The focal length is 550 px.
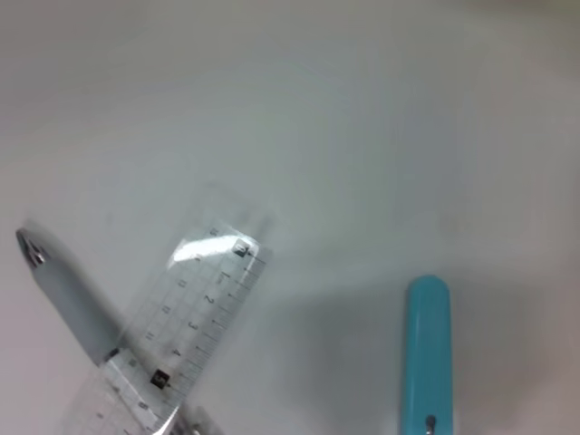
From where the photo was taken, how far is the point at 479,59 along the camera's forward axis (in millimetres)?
220

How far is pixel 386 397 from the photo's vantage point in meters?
0.193

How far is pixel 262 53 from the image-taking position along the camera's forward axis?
215 millimetres

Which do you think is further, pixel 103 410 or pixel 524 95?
pixel 524 95

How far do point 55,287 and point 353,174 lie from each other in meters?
0.112

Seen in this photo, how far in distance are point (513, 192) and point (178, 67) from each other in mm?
136

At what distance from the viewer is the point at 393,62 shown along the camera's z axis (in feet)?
0.714

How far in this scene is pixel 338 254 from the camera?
0.201m

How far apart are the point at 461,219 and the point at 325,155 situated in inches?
2.22

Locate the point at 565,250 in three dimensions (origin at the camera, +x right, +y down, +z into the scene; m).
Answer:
(0.101, 0.012, 0.208)

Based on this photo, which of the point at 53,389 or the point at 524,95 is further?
the point at 524,95

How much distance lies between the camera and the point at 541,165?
0.214m

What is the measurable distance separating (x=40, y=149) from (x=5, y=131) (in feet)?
0.047

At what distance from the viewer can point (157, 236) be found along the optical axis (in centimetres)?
19.7

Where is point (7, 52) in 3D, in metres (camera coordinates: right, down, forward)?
(-0.108, -0.062, 0.207)

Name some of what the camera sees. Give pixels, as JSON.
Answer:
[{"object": "clear ruler", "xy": [195, 317]}]

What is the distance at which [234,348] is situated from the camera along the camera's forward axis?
0.192 m
